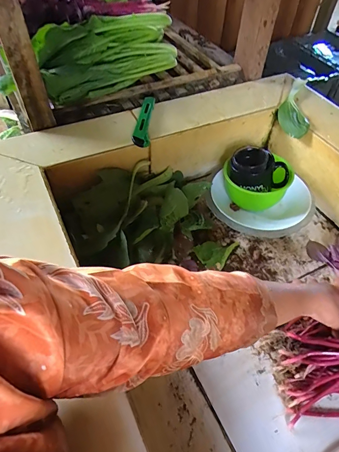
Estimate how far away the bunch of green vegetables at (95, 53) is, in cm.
67.0
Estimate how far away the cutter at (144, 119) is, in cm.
61.0
